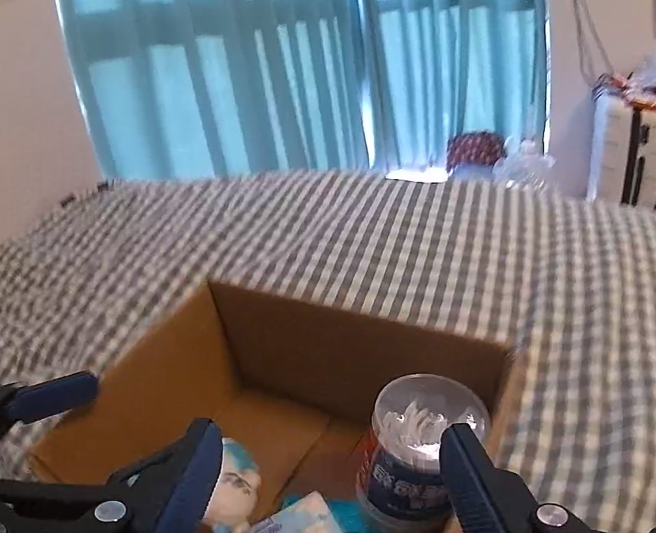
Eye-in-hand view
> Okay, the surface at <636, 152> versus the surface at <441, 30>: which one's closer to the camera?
the surface at <636, 152>
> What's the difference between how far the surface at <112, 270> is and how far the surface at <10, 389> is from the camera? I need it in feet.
1.3 ft
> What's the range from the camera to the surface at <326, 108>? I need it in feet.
5.9 ft
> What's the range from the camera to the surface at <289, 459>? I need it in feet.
1.0 ft
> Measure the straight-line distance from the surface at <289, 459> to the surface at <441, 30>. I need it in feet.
7.1 ft
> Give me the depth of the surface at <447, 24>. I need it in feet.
6.1 ft
